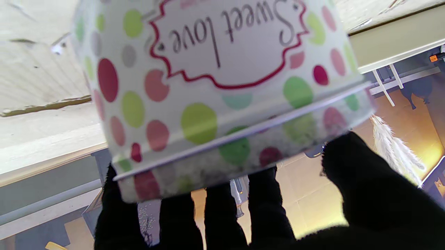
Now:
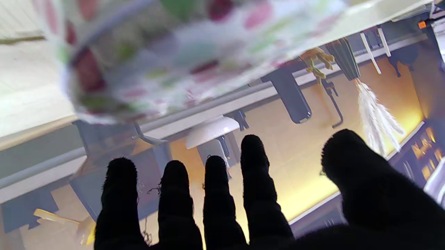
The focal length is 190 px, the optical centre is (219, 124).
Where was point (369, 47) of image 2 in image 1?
[380, 80]
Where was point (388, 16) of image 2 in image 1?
[400, 59]
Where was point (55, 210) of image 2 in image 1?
[66, 244]
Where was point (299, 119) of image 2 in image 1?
[313, 155]
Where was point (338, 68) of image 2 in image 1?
hidden
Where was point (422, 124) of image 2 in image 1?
[442, 158]
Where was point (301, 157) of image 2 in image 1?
[317, 193]
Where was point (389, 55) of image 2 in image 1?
[402, 87]
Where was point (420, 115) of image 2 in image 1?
[440, 149]
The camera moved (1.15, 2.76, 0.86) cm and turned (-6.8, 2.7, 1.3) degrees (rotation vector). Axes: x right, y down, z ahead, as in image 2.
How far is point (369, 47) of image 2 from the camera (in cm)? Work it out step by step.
In image 1: (380, 80)
Lens distortion: small
Without the rotation = (380, 80) rotated by (6.8, -2.7, -1.3) degrees = (369, 54)
Shift in y = 54 - 47 = 7 px, too small to triangulate
Depth: about 79.8 cm
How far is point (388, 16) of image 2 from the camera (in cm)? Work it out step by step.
In image 1: (400, 59)
Lens distortion: small
Without the rotation = (400, 59) rotated by (6.8, -2.7, -1.3) degrees = (390, 32)
Shift in y = 32 - 16 = 16 px
Pixels from centre = 32 - 124 = -92 px
Depth = (focal length * move down - pixels from centre * move ahead) / shift = (190 * 2.76 - (-92) * 0.86) / 16 = (524.4 - (-79.12)) / 16 = 603.52 / 16 = 37.7 cm
